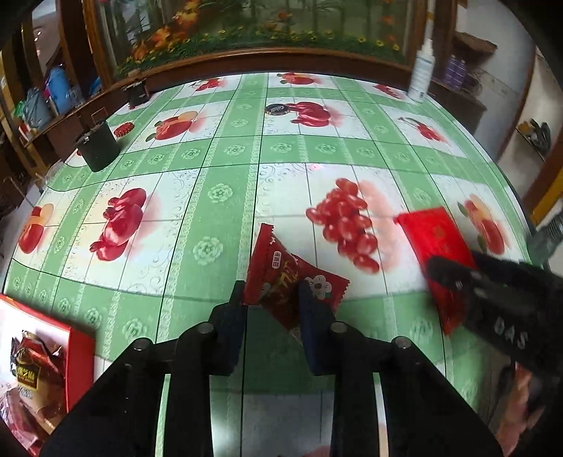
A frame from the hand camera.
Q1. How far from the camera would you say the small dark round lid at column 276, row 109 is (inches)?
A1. about 11.1 in

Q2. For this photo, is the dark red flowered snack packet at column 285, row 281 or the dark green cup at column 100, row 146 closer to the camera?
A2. the dark red flowered snack packet

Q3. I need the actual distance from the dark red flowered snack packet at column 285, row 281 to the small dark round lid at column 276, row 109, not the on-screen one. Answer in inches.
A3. about 10.4 in

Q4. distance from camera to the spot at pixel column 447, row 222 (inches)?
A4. about 5.6 in

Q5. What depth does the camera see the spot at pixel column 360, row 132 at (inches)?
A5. about 9.9 in

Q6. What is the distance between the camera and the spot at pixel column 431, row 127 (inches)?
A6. about 11.2 in

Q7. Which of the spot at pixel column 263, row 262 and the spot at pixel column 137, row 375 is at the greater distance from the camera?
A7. the spot at pixel column 263, row 262

